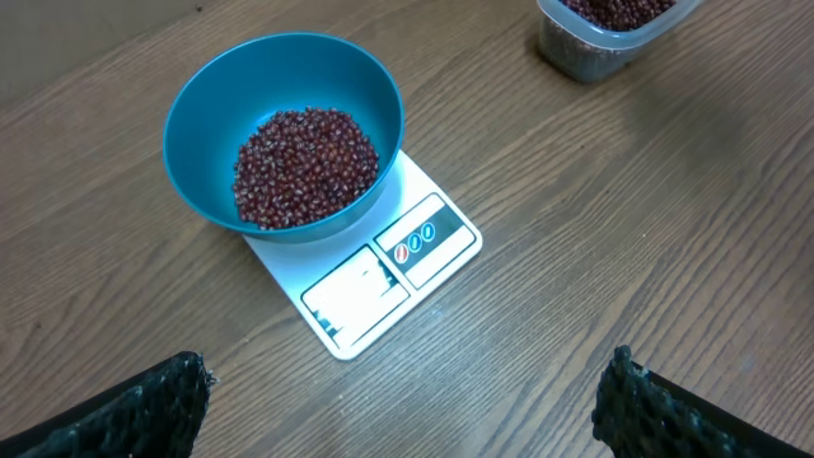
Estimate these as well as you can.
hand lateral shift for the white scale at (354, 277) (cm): 4.2 left
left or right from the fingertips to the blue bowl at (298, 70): left
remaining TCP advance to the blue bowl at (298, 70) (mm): 293
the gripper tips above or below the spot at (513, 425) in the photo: above
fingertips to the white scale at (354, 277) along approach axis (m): 0.206
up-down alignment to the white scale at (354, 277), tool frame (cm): 10.6 down
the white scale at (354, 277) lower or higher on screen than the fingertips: higher
